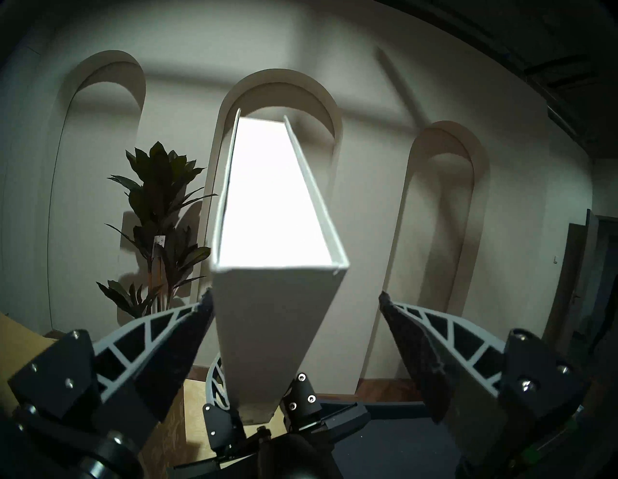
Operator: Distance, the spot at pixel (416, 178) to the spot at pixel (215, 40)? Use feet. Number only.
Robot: 5.7
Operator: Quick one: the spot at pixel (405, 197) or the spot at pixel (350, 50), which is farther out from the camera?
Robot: spot at pixel (405, 197)
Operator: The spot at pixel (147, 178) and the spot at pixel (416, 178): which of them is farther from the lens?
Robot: spot at pixel (416, 178)
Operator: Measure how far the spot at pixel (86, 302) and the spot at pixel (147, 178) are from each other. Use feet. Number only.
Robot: 4.2
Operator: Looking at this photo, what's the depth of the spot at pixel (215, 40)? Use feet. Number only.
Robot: 4.3
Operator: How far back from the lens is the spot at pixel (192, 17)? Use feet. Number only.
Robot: 4.1
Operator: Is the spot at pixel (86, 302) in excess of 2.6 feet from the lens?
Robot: Yep
